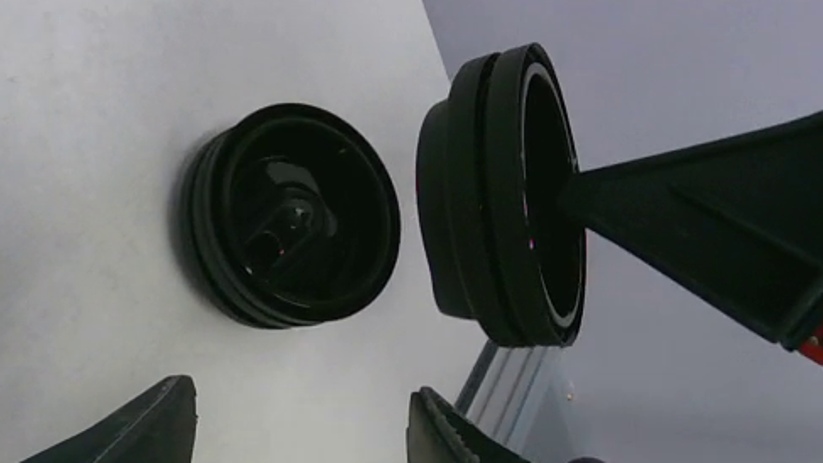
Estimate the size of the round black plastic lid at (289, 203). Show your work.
Actual span ≈ 8.8 cm
Edges: (268, 107), (316, 323)
Apparent span = √((316 − 268)² + (323 − 107)²) = 221 px
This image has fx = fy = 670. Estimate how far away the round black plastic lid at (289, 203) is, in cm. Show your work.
Distance = focal length × actual span / apparent span = 670 × 8.8 / 221 = 26.7 cm
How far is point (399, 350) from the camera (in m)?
0.408
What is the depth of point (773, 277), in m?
0.190
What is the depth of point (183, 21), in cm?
28.4
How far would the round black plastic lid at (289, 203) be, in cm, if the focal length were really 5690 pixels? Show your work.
Distance = focal length × actual span / apparent span = 5690 × 8.8 / 221 = 226.6 cm
